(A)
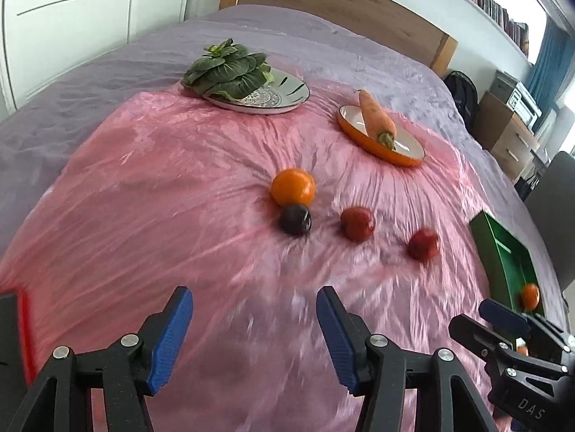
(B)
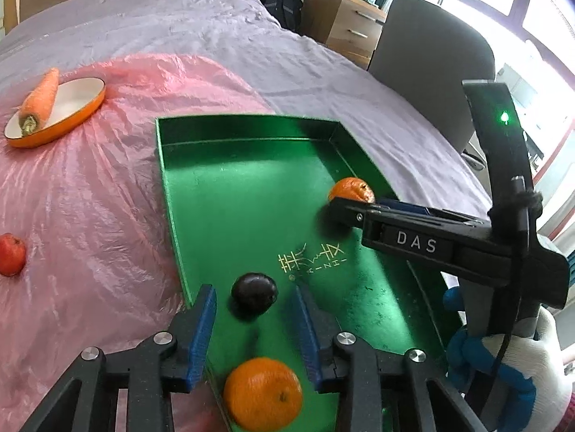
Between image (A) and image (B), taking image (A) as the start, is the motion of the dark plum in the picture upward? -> no
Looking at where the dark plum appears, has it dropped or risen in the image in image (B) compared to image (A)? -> dropped
